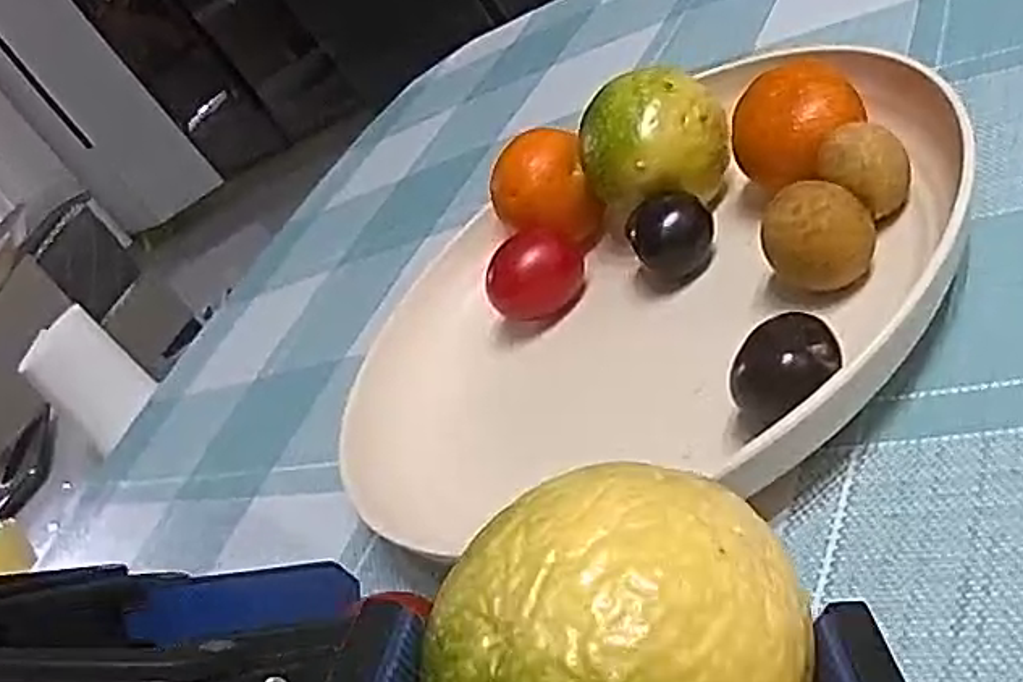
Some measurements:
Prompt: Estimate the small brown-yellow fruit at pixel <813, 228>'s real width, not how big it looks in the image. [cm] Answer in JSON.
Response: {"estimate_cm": 2.9}

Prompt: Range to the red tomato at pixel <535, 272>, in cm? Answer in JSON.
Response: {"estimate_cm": 31.7}

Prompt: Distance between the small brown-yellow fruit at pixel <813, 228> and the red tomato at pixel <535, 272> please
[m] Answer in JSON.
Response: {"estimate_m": 0.106}

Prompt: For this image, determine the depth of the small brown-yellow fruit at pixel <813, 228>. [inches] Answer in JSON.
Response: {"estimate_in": 9.5}

